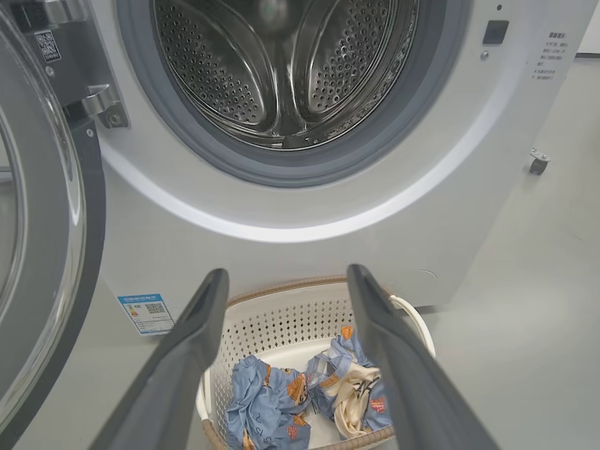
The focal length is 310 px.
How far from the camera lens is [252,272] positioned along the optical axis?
0.456 metres

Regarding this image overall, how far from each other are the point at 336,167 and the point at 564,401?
49.5 cm

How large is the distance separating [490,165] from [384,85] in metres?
0.167

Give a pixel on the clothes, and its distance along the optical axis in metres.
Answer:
(269, 400), 0.346 metres

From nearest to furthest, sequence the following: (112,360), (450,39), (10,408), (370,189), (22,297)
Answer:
(10,408) → (22,297) → (450,39) → (370,189) → (112,360)

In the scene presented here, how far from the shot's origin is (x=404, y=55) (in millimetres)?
343

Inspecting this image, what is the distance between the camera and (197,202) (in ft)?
1.272

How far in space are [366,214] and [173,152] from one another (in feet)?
0.857

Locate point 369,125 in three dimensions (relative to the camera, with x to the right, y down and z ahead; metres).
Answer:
(0.084, -0.121, 0.381)

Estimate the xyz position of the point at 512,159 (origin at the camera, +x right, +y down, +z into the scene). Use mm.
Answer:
(266, -82, 398)

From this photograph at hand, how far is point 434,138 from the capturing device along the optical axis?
15.07 inches

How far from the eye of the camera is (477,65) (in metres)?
0.333

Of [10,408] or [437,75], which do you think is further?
[437,75]

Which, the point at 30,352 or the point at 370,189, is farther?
the point at 370,189

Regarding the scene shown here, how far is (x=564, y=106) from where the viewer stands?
61.05 inches

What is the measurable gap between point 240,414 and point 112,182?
0.290 metres

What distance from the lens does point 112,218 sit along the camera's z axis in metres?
0.363

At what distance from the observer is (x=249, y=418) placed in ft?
1.095
